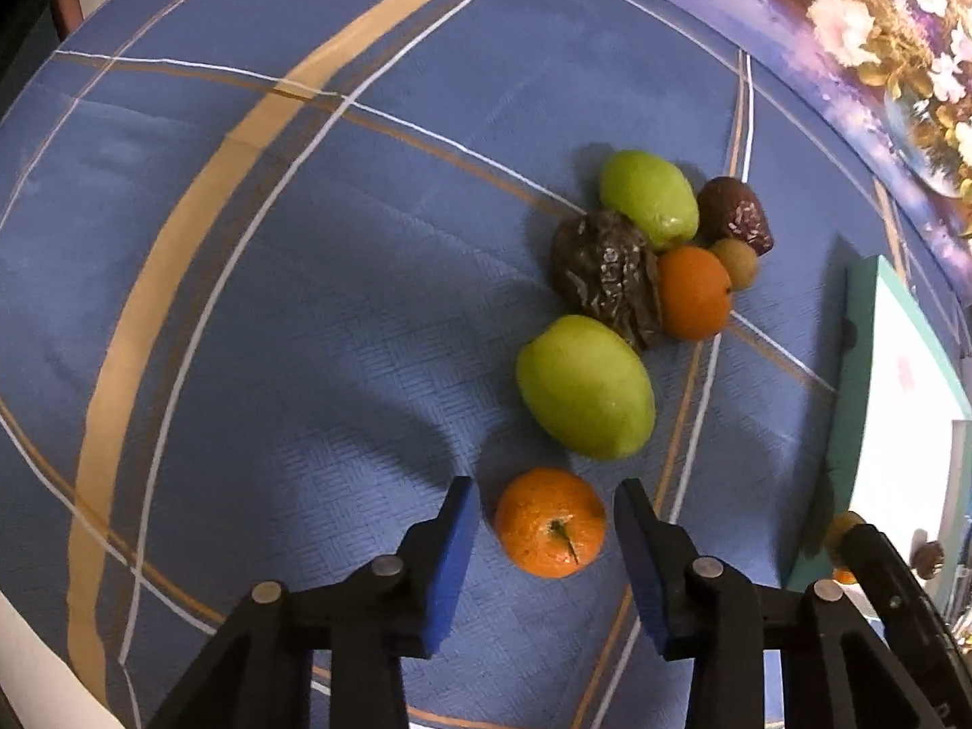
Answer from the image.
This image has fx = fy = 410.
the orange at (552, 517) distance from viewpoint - 5 inches
